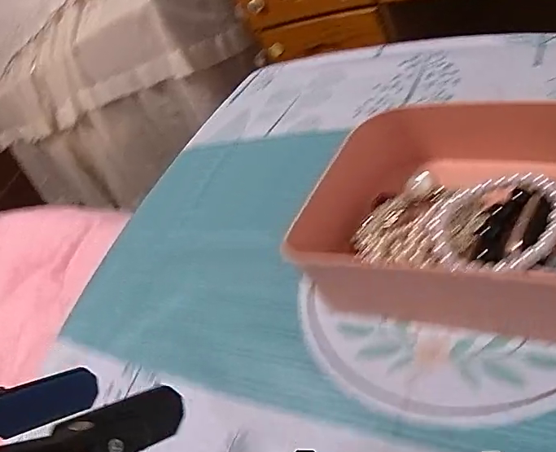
Depth estimate for the surface at column 354, row 71, please. (Unit: cm) No need to be exact. Format: JSON
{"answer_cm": 48}
Which has more distance from the camera: the surface at column 378, row 107 or the surface at column 234, row 46? Format: JSON
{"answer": "surface at column 234, row 46"}
From this vantage point, how far off is the surface at column 130, row 138? (Unit: cm) No need to be exact. Format: JSON
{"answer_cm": 155}
